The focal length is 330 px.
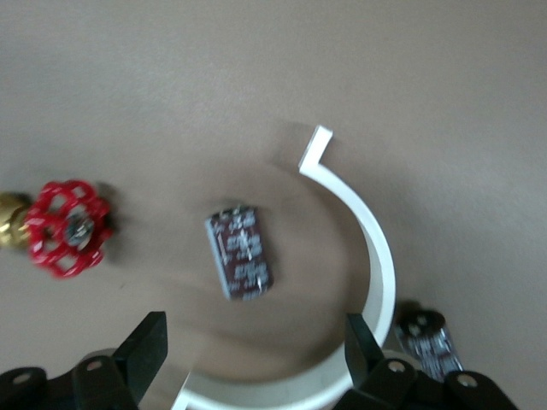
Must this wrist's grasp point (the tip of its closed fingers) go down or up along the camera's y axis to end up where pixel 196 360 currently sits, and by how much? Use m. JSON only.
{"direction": "down", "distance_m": 0.037}

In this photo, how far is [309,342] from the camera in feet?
0.704

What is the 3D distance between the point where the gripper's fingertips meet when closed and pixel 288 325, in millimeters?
53

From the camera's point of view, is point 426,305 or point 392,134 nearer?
point 392,134

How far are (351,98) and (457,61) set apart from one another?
0.062 meters

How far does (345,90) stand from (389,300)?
119mm

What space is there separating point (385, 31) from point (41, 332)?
0.911ft

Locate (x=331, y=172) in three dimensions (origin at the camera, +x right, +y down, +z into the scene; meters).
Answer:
(0.032, -0.021, 0.194)

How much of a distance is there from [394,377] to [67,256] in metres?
0.159

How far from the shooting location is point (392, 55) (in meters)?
0.182

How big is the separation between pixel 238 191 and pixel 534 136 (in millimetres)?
175

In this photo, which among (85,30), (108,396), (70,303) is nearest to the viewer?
(108,396)

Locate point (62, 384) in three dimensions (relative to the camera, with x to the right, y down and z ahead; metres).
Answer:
(-0.068, 0.056, 0.105)

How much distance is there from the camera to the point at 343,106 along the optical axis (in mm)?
187

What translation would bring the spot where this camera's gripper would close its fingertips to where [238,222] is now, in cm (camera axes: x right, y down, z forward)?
(-1.0, -5.5, 1.3)

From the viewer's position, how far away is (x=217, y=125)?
0.189 meters

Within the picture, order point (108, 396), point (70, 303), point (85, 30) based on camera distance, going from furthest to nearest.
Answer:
point (70, 303) > point (85, 30) > point (108, 396)

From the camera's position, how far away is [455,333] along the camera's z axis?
0.214 metres

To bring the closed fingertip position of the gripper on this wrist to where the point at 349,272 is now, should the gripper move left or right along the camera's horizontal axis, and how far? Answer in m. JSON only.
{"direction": "right", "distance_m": 0.056}

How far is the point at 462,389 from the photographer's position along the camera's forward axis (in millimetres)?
94

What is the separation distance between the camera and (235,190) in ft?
0.645

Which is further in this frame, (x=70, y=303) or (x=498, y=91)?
(x=70, y=303)

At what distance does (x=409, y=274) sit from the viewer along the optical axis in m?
0.206

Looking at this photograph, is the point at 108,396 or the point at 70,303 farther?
the point at 70,303

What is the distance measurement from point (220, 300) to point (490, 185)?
0.585 feet

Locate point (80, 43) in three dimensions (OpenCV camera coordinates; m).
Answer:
(-0.107, -0.090, 0.180)

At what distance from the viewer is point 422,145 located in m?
0.191
